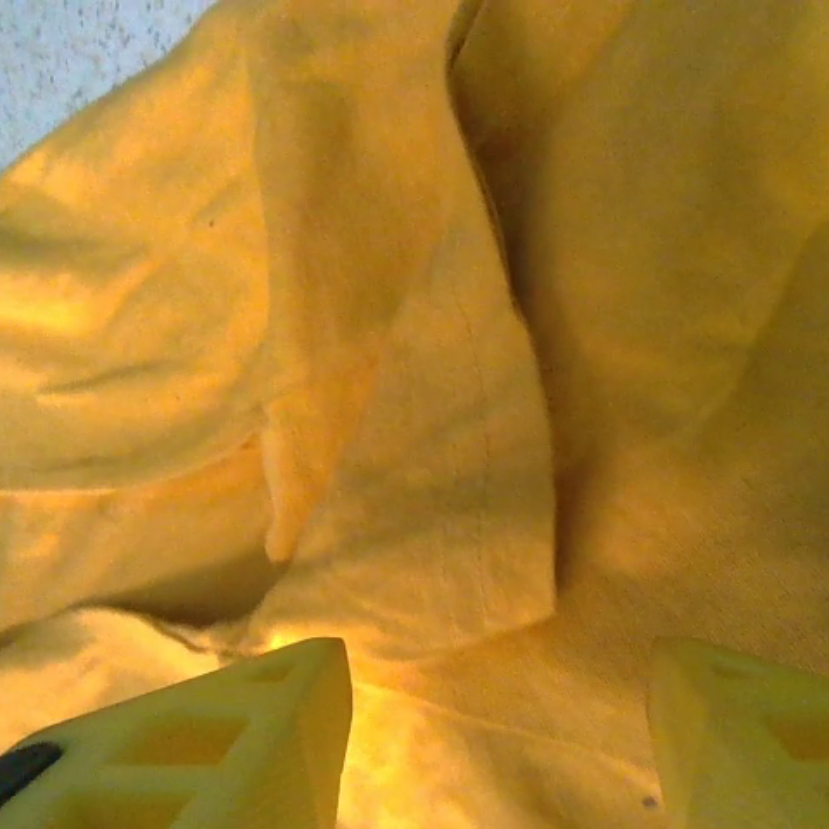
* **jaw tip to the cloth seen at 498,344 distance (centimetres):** 6.3
